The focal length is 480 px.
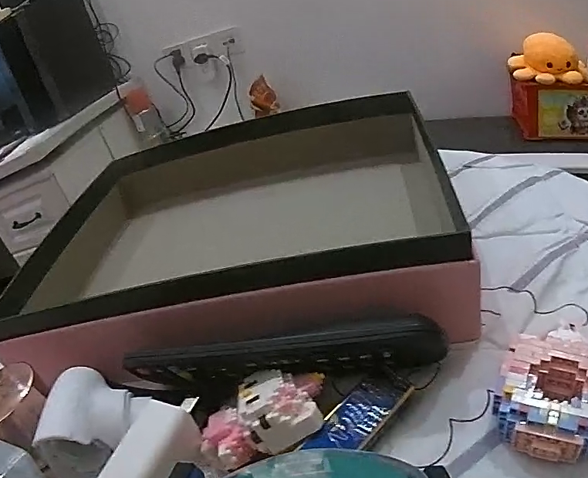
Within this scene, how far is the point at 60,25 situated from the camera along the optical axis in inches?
45.14

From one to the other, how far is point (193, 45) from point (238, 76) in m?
0.171

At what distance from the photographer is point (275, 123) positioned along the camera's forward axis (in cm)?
40.7

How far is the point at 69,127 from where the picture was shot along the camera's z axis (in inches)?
44.11

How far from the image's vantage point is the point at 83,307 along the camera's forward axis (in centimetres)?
22.6

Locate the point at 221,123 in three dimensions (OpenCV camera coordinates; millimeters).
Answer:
(-228, -373, 1482)

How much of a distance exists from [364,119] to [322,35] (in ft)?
3.339

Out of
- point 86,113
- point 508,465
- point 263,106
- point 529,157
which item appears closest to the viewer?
point 508,465

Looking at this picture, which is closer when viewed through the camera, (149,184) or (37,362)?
(37,362)

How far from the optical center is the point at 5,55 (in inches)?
42.19

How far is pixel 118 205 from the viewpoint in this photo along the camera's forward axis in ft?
1.410

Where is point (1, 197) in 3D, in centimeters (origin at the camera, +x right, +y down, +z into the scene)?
(-76.0, -15.4, 108.9)

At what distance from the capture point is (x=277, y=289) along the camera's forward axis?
20.5 cm

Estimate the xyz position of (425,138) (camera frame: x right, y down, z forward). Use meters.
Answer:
(0.086, -0.070, 0.308)

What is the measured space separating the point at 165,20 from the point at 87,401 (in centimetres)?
139.5

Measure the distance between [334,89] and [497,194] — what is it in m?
1.133

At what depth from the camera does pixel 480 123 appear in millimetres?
1262

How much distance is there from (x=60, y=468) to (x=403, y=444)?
0.511 ft

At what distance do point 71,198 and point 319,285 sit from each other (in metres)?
1.072

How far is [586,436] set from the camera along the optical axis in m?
0.136

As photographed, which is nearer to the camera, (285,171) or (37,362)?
(37,362)

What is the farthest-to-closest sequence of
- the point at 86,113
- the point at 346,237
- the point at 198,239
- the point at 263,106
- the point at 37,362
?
1. the point at 263,106
2. the point at 86,113
3. the point at 198,239
4. the point at 346,237
5. the point at 37,362
